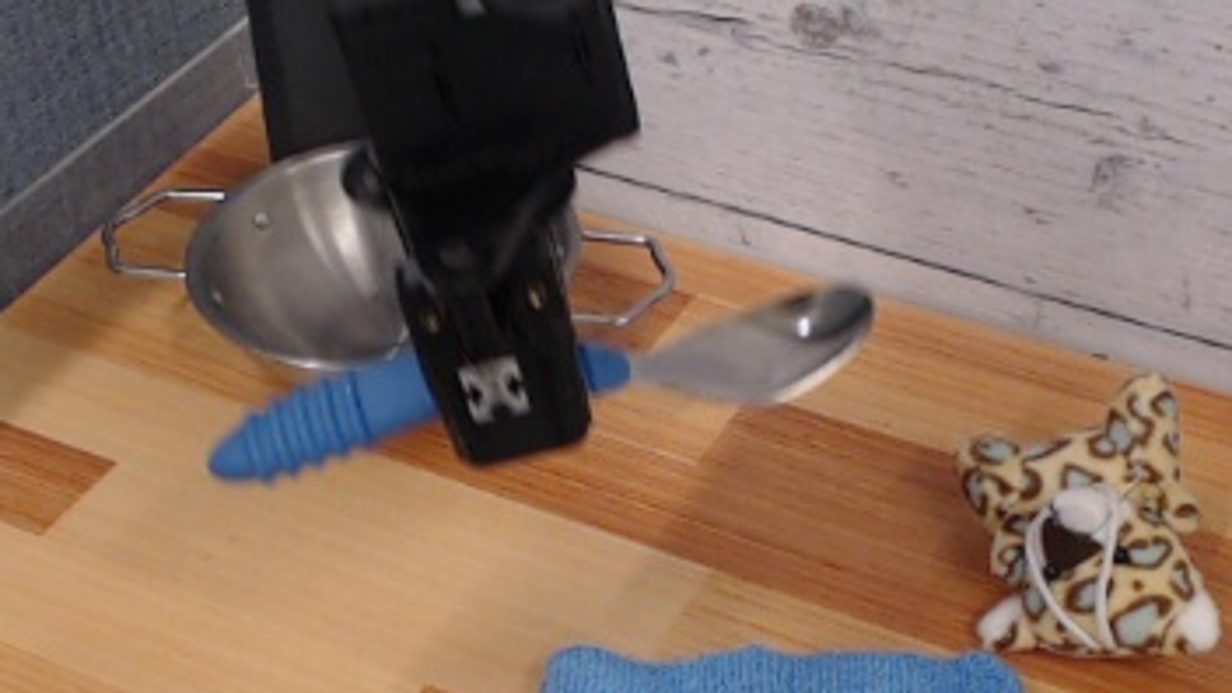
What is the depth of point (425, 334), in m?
0.383
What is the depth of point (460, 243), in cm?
36.0
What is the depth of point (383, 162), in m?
0.375
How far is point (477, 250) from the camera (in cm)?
35.7
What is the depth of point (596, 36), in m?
0.364
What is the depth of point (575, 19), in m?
0.361
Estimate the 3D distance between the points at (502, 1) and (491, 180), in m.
0.031
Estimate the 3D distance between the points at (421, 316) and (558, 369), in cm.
2.9
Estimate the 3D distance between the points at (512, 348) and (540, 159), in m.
0.035
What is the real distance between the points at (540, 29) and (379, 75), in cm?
2.8
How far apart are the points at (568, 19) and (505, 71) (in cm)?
1.4
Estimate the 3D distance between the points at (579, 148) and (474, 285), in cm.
4.0
